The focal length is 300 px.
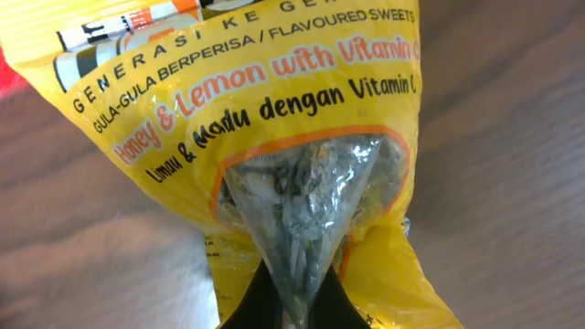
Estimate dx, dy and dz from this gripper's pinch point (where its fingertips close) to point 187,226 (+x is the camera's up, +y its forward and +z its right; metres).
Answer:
(0.010, 0.024, -0.041)

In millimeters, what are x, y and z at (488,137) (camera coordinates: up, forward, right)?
(10, 117, 79)

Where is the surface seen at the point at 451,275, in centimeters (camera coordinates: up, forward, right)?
(-4.7, 12.2, 6.7)

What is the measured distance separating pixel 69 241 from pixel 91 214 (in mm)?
15

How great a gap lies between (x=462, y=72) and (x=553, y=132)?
45 millimetres

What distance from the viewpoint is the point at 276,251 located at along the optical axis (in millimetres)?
72

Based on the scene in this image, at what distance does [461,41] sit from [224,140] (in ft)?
0.327

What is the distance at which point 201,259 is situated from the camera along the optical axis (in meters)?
0.119

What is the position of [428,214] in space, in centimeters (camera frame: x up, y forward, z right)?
(-2.1, 11.9, 5.6)

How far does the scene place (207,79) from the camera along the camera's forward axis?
71mm

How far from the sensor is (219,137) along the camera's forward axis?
0.236 ft

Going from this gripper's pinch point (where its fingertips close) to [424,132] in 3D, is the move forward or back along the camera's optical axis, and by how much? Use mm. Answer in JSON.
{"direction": "forward", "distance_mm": 21}

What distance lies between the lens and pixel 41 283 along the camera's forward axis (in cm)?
12.0

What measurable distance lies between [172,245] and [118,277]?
0.026 meters

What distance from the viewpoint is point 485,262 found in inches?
4.80

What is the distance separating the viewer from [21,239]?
118 mm

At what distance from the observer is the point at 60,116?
113 mm

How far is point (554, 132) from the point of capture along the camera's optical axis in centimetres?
11.7

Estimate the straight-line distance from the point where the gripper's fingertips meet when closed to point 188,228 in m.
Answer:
0.047

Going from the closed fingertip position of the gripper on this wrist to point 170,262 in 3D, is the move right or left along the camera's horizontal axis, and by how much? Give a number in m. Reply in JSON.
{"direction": "left", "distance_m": 0.048}

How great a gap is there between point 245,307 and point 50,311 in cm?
11.1
